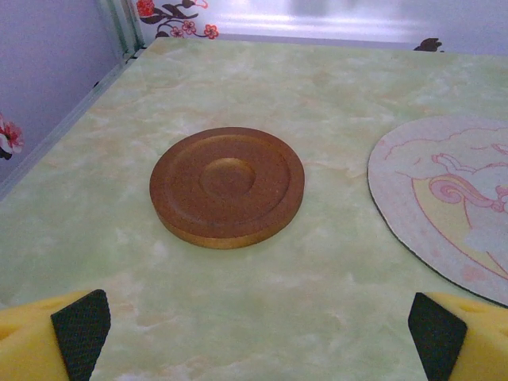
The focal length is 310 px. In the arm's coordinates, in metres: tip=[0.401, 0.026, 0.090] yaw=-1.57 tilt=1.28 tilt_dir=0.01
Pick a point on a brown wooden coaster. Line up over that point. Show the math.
Brown wooden coaster: pixel (228, 186)
Going straight down, the gripper lands at: (260, 361)
Error right in the image ≈ -0.023 m
Error up in the image ≈ 0.109 m
Image right, in the arm's axes = (cos(yaw), sin(yaw)) = (cos(-1.57), sin(-1.57)) = (0.001, -1.000)
Image up, in the arm's axes = (-sin(yaw), cos(yaw)) = (1.000, 0.001)
Move = error right × image right + error up × image up = -0.023 × (0.001, -1.000) + 0.109 × (1.000, 0.001) = (0.109, 0.023) m
New position = tip + move = (0.401, 0.026) + (0.109, 0.023) = (0.510, 0.049) m
Length of the move = √(0.109² + 0.023²) = 0.111 m
Lined up to begin with (within 0.02 m)? 0.111 ≥ 0.02, so no
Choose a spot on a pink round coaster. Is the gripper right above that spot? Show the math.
Pink round coaster: pixel (444, 206)
Going straight down, the gripper lands at: (260, 361)
Error right in the image ≈ 0.124 m
Error up in the image ≈ 0.095 m
Image right, in the arm's axes = (cos(yaw), sin(yaw)) = (cos(-1.57), sin(-1.57)) = (0.001, -1.000)
Image up, in the arm's axes = (-sin(yaw), cos(yaw)) = (1.000, 0.001)
Move = error right × image right + error up × image up = 0.124 × (0.001, -1.000) + 0.095 × (1.000, 0.001) = (0.095, -0.124) m
New position = tip + move = (0.401, 0.026) + (0.095, -0.124) = (0.496, -0.098) m
Length of the move = √(0.095² + (-0.124)²) = 0.156 m
Lined up (within 0.02 m)? 0.156 ≥ 0.02, so no
